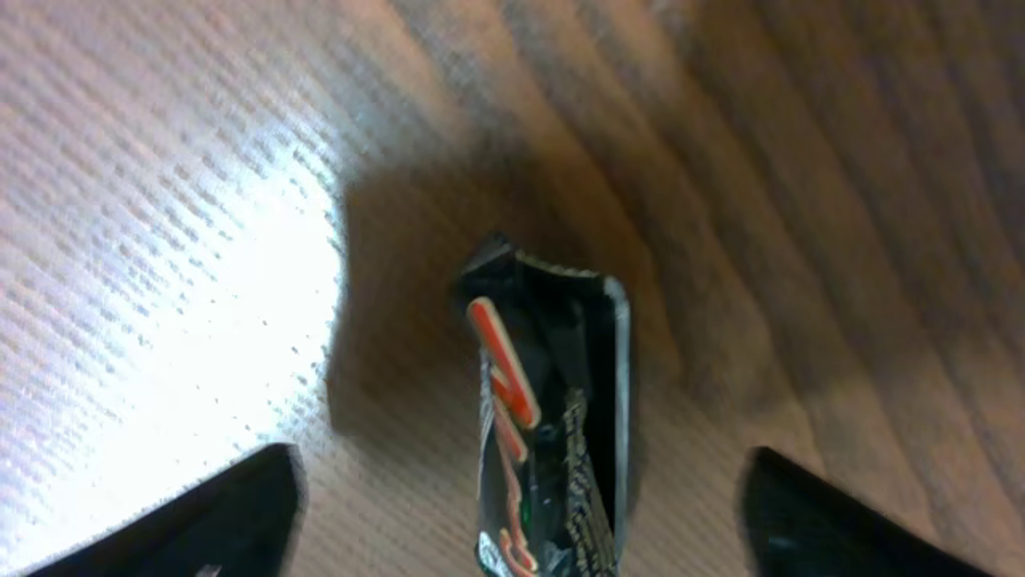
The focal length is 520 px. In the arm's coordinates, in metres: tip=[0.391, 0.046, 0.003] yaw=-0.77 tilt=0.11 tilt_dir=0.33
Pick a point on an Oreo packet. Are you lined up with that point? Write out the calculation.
Oreo packet: at (546, 311)
Going straight down, the gripper lands at: (511, 473)
Gap right in the image ≈ 0.005 m
Gap up in the image ≈ 0.037 m
Image right, in the arm's axes = (cos(yaw), sin(yaw)) = (cos(-0.77), sin(-0.77)) = (0.718, -0.696)
Image up, in the arm's axes = (-sin(yaw), cos(yaw)) = (0.696, 0.718)
Move = gap right × image right + gap up × image up = 0.005 × (0.718, -0.696) + 0.037 × (0.696, 0.718) = (0.029, 0.023) m
New position = tip + move = (0.391, 0.046) + (0.029, 0.023) = (0.420, 0.069) m
Distance to move = √(0.029² + 0.023²) = 0.037 m
Lined up (within 0.02 m)? 0.037 ≥ 0.02, so no
